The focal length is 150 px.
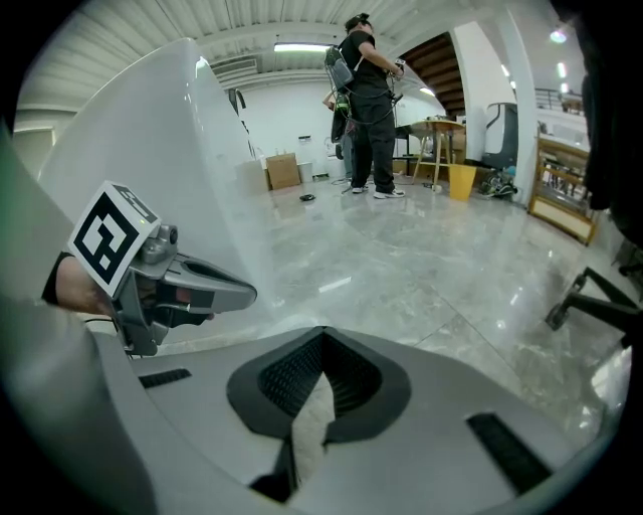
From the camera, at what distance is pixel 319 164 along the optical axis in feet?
11.401

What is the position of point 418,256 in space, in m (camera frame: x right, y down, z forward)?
(0.311, 0.006, 0.453)

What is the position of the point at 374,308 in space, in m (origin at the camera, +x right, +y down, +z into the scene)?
(0.114, 0.120, 0.325)

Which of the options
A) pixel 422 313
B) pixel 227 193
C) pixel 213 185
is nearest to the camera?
pixel 213 185

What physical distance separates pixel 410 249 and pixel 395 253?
63 mm

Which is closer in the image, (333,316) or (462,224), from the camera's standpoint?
(333,316)

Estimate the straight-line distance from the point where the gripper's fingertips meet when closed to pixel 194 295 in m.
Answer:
0.120

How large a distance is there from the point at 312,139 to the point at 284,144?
2.249 feet

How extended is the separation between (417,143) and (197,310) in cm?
369.7

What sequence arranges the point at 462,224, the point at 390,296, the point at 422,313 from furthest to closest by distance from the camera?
the point at 462,224 → the point at 390,296 → the point at 422,313

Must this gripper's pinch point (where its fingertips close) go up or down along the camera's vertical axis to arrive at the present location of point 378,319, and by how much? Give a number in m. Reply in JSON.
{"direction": "down", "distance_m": 0.083}

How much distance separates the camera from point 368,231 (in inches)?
25.65

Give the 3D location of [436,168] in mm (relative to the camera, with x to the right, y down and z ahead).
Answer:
(1124, -866, 1189)

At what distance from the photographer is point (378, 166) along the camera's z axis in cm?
103.3

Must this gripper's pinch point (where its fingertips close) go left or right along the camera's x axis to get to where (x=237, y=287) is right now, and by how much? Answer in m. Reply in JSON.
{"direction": "left", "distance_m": 0.090}

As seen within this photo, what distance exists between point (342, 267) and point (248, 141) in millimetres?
773

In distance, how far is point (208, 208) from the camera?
187mm

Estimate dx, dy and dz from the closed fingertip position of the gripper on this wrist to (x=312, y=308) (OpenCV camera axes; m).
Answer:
(-0.019, 0.073, 0.244)

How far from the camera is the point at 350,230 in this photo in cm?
68.2

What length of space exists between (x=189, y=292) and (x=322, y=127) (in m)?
4.271

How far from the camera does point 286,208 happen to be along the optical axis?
4.004 ft

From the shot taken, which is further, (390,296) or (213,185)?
(390,296)

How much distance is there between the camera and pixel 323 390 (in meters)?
0.206

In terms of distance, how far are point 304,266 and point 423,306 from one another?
36.1 centimetres

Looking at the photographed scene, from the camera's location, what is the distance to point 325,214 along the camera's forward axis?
0.927m

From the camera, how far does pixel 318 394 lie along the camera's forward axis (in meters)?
0.200

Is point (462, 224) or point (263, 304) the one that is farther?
point (462, 224)
